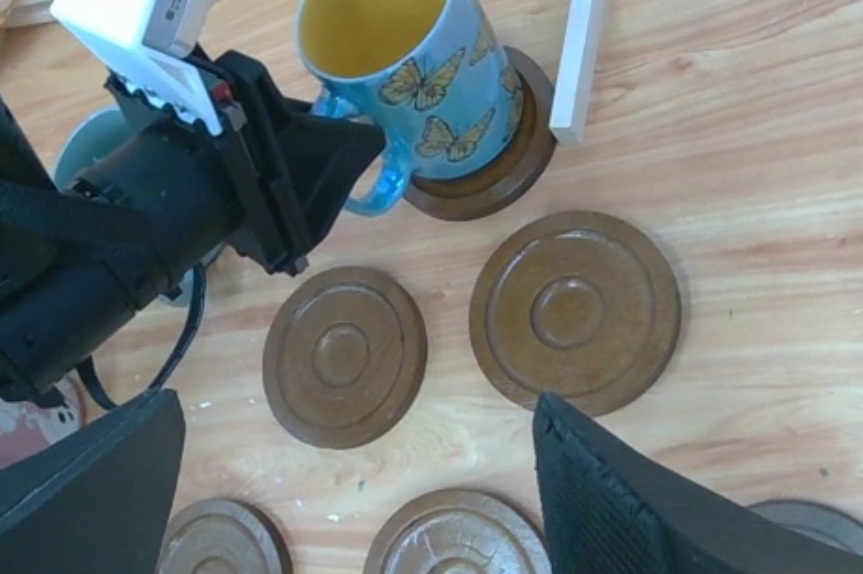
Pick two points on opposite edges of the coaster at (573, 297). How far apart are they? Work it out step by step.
Real size ≈ 11.0 cm
Edge pixels: (471, 300), (678, 323)
Size in pixels = √((678 − 471)² + (323 − 300)²) = 208 px
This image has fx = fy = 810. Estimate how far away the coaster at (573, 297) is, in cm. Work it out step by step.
Distance from the camera = focal length × real size ÷ size in pixels = 810 × 11.0 ÷ 208 = 42.8 cm
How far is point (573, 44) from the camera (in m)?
0.443
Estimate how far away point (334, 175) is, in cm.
37.9
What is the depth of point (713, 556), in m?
0.071
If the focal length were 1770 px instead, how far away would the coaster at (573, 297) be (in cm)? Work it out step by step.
Distance from the camera = focal length × real size ÷ size in pixels = 1770 × 11.0 ÷ 208 = 93.6 cm
